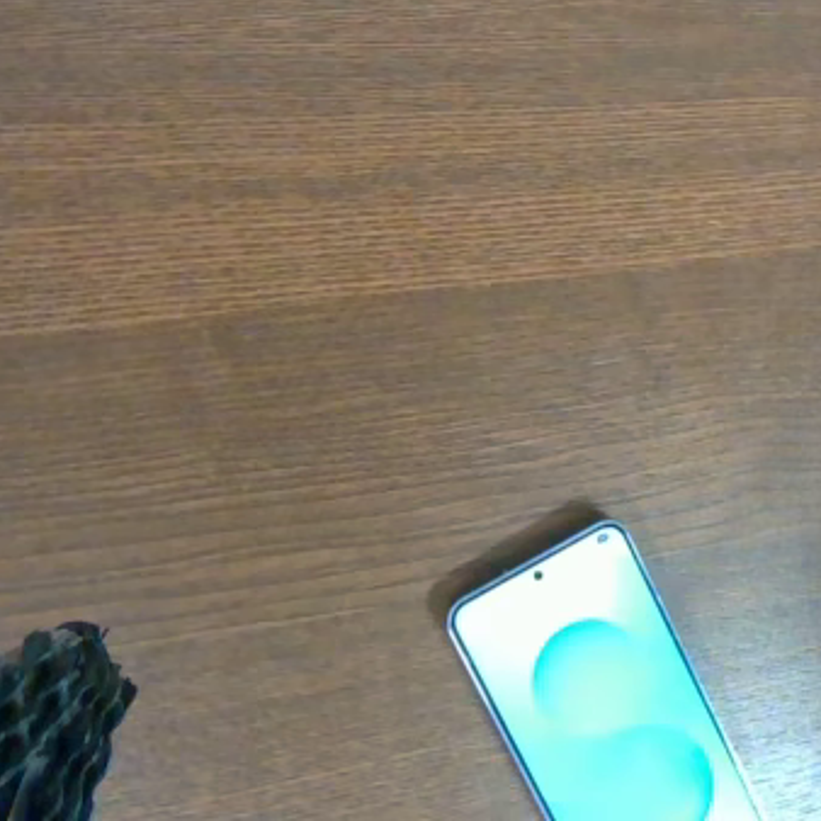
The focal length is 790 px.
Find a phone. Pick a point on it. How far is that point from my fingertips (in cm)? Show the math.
Where the fingertips would meet: pixel (485, 664), depth ≈ 9.5 cm
Phone: pixel (564, 630), depth ≈ 27.1 cm
Ahead = object depth - fingertip depth = 27.1 - 9.5 = 17.6 cm
Right of the fingertips ≈ 2.6 cm
Down from the fingertips ≈ 5.1 cm
Total distance = √(ahead² + right² + down²) = √(17.6² + 2.6² + 5.1²) = 18.5 cm
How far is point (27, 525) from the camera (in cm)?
24.4
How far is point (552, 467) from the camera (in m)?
0.279
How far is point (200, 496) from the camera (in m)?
0.254
